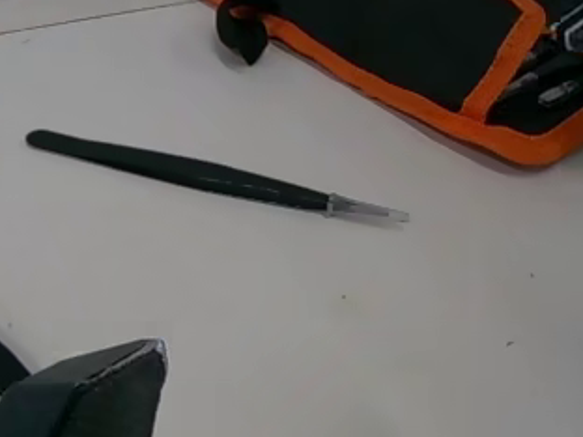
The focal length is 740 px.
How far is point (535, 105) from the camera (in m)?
0.272
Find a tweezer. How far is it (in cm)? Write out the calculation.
Pixel: (170, 169)
Endpoints: (30, 132), (365, 216)
Apparent span = sqrt((365 - 30)**2 + (216 - 132)**2) = 345 px
Physical span ~ 11.5 cm
Distance = focal length * physical span / apparent span = 740 * 11.5 / 345 = 24.7 cm
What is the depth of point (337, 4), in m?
0.300
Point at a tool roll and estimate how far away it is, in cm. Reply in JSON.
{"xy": [428, 19], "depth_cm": 28.4}
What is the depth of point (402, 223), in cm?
22.6
